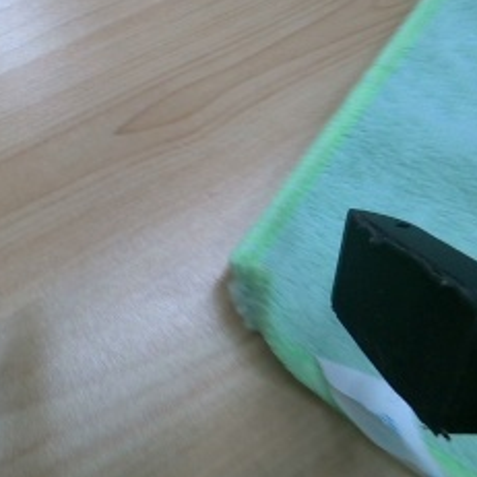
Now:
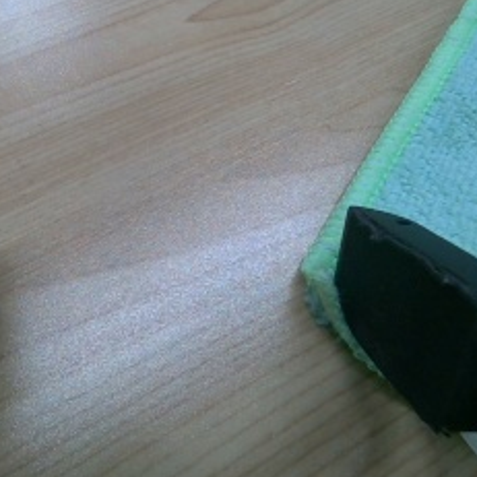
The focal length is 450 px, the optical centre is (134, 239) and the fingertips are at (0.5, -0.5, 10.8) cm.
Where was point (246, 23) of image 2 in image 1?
[170, 133]
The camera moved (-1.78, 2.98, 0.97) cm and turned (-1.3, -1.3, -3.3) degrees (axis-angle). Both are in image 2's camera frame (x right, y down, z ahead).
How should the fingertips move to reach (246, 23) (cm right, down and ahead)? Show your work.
Same point in image 1: (170, 133)
Lens distortion: small
Corrected for the turn = (170, 133) rotated by (1.3, 1.3, 3.3) degrees = (187, 124)
Parallax in y = 124 - 23 = 101 px
Pixels from centre = 124 - 239 = -115 px
Depth = (focal length × move down - pixels from centre × move ahead) / parallax = (450 × 2.98 - (-115) × 0.97) / 101 = (1341 - (-111.55)) / 101 = 1452.55 / 101 = 14.4 cm
Right of the camera = (x - centre x) × depth / focal length = (246 - 134) × 14.4 / 450 = 3.6 cm
Down from the camera = (y - centre y) × depth / focal length = (23 - 239) × 14.4 / 450 = -6.9 cm
Offset = (right, down, depth) - fingertips = (3.6, -6.9, 14.4) - (0.5, -0.5, 10.8) = (3.1, -6.4, 3.6) cm
Between the fingers? no
